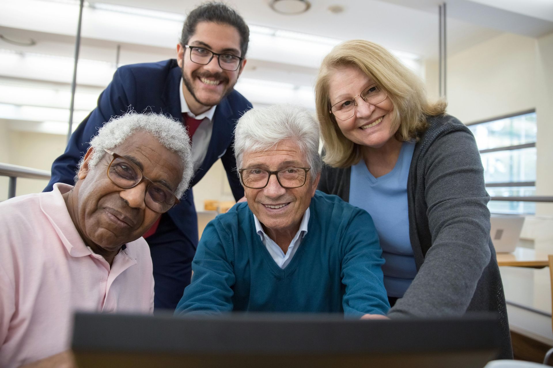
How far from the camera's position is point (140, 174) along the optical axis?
3.19ft

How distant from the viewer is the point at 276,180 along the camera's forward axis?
1.19 meters

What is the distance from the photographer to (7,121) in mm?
6344

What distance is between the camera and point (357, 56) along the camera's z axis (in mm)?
1282

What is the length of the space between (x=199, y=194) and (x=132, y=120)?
10329mm

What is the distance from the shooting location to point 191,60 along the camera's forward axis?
170cm

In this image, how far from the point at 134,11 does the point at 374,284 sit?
5671mm

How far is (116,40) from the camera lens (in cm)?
554

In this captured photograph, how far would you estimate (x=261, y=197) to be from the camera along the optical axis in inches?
47.4

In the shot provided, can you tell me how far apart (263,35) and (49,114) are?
4.54m

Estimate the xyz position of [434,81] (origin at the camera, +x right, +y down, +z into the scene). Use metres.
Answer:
(3.00, -1.95, 7.07)

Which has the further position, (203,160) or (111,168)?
(203,160)

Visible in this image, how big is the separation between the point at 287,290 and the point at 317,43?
5759mm

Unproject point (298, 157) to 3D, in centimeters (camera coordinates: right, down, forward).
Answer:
(7, -8, 121)

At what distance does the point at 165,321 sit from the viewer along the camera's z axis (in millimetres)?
309

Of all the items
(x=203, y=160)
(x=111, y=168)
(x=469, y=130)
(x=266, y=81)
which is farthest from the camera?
(x=266, y=81)

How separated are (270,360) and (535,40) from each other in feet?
21.4

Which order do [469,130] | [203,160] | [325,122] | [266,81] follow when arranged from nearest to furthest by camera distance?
[469,130] → [325,122] → [203,160] → [266,81]

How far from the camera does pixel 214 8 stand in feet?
5.60

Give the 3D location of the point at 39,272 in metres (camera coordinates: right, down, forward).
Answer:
(-0.52, 0.19, 0.81)

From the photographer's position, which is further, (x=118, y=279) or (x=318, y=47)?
(x=318, y=47)

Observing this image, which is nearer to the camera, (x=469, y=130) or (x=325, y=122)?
(x=469, y=130)

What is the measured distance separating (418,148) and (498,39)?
625 cm
